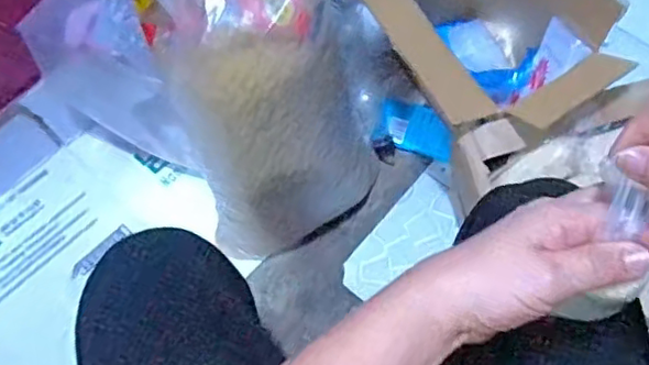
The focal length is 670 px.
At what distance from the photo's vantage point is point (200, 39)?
665 millimetres

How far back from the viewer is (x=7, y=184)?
1.028m

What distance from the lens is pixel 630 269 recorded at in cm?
32.9

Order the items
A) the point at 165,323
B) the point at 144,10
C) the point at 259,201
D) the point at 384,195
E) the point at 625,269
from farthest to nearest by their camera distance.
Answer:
1. the point at 384,195
2. the point at 259,201
3. the point at 144,10
4. the point at 165,323
5. the point at 625,269

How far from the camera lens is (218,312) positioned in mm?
624

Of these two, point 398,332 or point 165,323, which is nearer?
point 398,332

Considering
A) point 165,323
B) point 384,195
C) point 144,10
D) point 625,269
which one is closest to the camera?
point 625,269

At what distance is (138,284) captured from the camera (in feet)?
1.932

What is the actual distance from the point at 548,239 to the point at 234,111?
1.407 feet

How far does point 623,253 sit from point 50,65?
0.806 m

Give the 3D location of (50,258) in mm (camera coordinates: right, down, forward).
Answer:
(-373, 102, 997)

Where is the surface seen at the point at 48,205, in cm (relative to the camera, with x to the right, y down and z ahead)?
(-38.2, 2.8, 101.1)

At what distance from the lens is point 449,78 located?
860 millimetres

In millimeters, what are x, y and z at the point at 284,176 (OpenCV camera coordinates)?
(-44, -8, 786)

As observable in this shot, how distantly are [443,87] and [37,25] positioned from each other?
520mm

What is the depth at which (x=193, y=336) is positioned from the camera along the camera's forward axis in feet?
2.017

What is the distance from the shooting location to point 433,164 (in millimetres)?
971

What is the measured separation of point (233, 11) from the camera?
26.30 inches

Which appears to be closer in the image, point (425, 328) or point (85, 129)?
point (425, 328)

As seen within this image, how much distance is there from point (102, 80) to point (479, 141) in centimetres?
49.4

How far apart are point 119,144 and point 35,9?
0.747 ft

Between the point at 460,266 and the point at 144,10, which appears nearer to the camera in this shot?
the point at 460,266

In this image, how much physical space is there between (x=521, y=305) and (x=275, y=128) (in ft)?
1.420
